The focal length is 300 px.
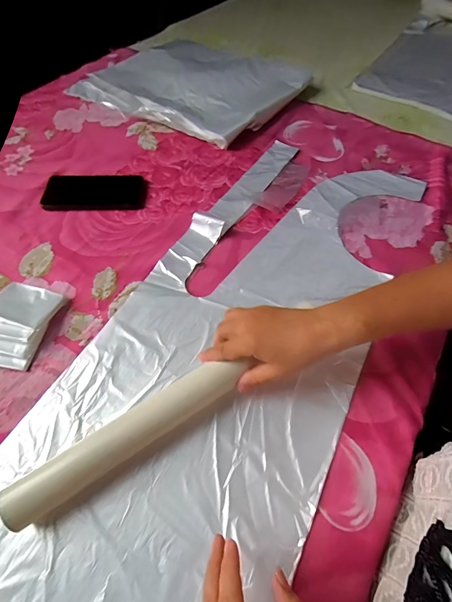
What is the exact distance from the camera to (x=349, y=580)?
0.27 metres

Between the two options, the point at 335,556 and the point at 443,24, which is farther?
the point at 443,24

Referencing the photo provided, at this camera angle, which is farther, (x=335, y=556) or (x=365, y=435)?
(x=365, y=435)

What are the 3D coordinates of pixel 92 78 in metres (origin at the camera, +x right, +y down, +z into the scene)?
(-0.302, -0.503, 0.684)

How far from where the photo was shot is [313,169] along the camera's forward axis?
556mm

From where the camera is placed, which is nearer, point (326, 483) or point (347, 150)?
point (326, 483)

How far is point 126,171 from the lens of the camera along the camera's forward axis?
55.1cm

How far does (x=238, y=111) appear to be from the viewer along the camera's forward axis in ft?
1.98

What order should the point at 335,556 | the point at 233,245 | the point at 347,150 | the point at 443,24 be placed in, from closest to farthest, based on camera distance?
the point at 335,556 < the point at 233,245 < the point at 347,150 < the point at 443,24

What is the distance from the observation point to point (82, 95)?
2.178 ft

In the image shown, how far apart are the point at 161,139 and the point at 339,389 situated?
551 millimetres

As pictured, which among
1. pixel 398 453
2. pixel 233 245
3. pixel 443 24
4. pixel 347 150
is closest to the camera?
pixel 398 453

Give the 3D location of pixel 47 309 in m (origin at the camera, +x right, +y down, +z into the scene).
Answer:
(-0.227, 0.011, 0.384)

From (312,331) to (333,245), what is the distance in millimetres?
226

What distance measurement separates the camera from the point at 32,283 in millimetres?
416

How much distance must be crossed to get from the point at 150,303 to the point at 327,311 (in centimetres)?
22.8

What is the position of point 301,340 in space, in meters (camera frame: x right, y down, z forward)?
(0.071, 0.037, 0.283)

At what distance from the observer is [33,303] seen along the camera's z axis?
0.39 metres

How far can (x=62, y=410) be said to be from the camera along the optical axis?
0.33 meters

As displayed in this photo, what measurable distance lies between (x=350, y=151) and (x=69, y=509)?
2.259 feet

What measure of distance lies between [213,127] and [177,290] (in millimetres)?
368

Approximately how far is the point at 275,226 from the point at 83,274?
29.5cm

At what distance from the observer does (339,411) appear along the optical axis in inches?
13.21
